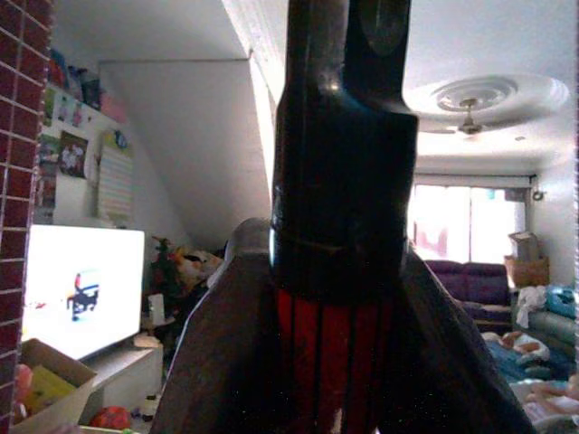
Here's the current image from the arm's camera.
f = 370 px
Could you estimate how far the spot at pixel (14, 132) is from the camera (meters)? 0.548 m
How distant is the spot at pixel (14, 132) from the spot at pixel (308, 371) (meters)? 0.654 m
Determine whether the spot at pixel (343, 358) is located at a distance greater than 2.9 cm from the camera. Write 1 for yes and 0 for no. 1
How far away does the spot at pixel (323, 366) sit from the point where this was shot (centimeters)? 6.1 cm
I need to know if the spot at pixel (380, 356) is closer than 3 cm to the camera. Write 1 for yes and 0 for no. 0
